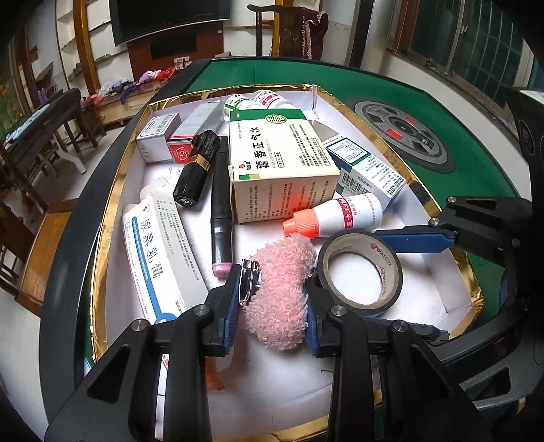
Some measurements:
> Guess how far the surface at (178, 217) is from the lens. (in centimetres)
14 centimetres
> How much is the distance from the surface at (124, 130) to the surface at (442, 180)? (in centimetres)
47 centimetres
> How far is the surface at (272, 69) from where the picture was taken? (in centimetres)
42 centimetres
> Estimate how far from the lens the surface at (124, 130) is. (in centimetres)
24 centimetres
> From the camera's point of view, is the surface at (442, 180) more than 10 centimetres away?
Yes
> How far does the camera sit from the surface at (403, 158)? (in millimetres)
230 millimetres
